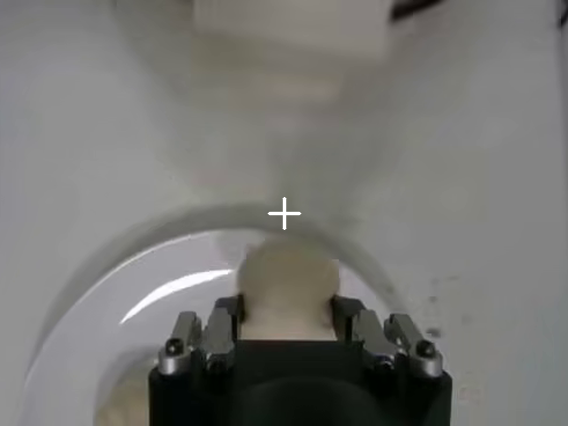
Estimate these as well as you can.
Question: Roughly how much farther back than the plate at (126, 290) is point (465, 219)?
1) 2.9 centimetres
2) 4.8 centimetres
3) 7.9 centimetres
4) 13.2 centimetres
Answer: 3

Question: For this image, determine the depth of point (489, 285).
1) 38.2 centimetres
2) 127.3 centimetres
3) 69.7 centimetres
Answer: 1

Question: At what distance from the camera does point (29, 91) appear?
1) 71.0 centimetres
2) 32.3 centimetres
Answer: 2

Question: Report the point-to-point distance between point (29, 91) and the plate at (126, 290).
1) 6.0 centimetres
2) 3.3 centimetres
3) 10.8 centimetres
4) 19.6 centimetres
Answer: 4

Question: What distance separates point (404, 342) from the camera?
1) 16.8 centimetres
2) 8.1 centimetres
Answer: 1

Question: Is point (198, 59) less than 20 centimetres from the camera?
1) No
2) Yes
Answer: 1

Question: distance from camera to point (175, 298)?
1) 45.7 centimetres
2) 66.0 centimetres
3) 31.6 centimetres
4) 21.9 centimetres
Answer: 3

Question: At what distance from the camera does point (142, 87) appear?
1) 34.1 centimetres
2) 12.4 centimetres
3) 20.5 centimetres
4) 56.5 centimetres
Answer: 1

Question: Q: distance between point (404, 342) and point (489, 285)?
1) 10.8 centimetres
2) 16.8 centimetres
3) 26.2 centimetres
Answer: 3

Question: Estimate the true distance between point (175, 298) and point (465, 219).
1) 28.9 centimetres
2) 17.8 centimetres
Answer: 1

